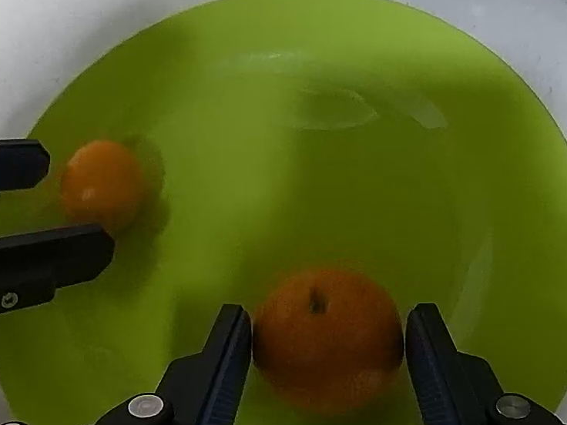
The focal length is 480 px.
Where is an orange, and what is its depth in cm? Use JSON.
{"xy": [326, 337], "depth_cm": 9.9}
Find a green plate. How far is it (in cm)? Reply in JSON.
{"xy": [322, 60], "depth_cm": 19.8}
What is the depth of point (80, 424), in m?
0.12
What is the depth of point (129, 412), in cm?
7.3
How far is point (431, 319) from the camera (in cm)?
10.7
